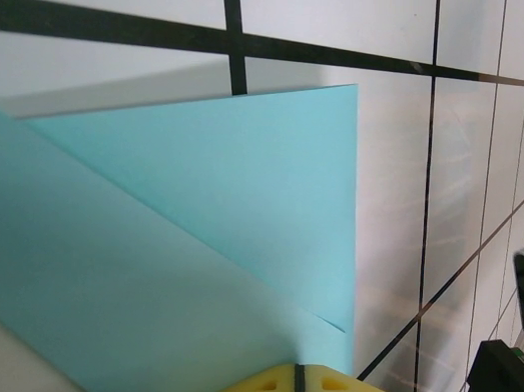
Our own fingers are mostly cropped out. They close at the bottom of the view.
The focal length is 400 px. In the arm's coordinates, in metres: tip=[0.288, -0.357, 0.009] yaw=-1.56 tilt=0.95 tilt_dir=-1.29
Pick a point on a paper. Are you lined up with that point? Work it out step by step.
Paper: at (225, 198)
Going straight down, the gripper lands at: (279, 375)
Error right in the picture ≈ -0.016 m
Error up in the picture ≈ 0.045 m
Picture right, in the arm's axes = (cos(yaw), sin(yaw)) = (cos(-1.56), sin(-1.56)) = (0.011, -1.000)
Picture up, in the arm's axes = (-sin(yaw), cos(yaw)) = (1.000, 0.011)
Move = error right × picture right + error up × picture up = -0.016 × (0.011, -1.000) + 0.045 × (1.000, 0.011) = (0.045, 0.016) m
New position = tip + move = (0.288, -0.357) + (0.045, 0.016) = (0.333, -0.341) m
Length of the move = √(0.045² + 0.016²) = 0.048 m
Lined up (within 0.02 m)? 0.048 ≥ 0.02, so no
